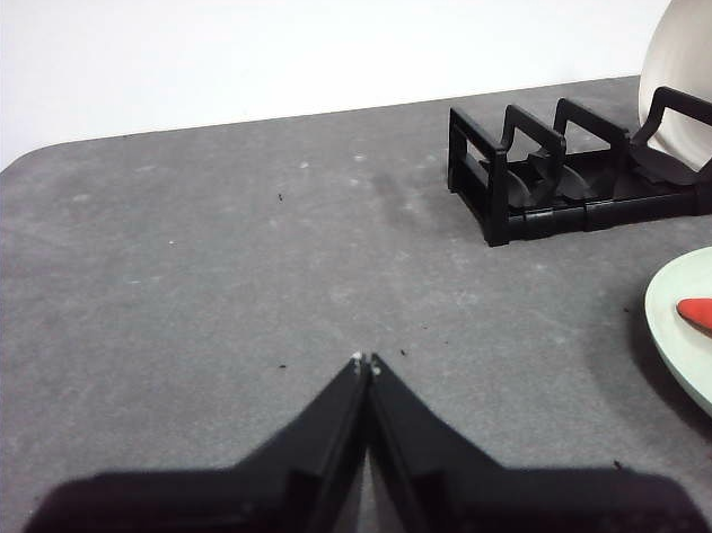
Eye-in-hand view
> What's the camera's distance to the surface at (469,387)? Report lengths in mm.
283
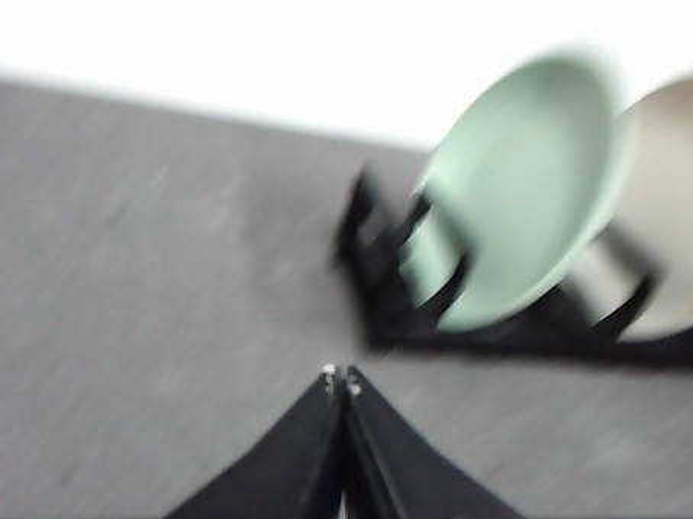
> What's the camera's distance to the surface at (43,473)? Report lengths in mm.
310
